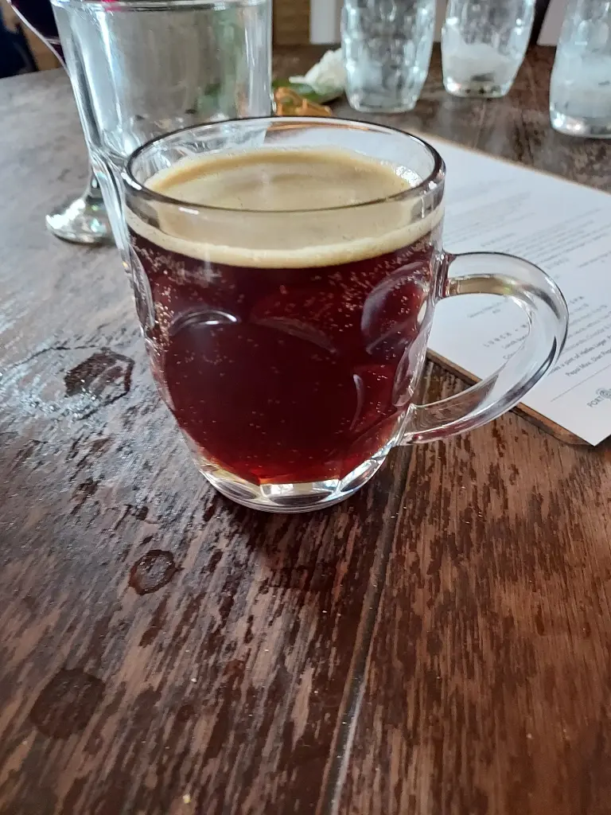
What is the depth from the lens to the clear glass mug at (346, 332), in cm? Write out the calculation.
Opposite edges: (135, 307), (567, 307)
Actual size across the line of sight ≈ 15.4 cm
Size in pixels = 567 - 135 = 432 px
Focal length ≈ 570 px
Depth = focal length * actual size / size in pixels = 570 * 15.4 / 432 = 20.3 cm
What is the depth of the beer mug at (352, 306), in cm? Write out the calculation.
Opposite edges: (136, 312), (567, 312)
Actual size across the line of sight ≈ 15.3 cm
Size in pixels = 567 - 136 = 431 px
Depth = focal length * actual size / size in pixels = 570 * 15.3 / 431 = 20.2 cm
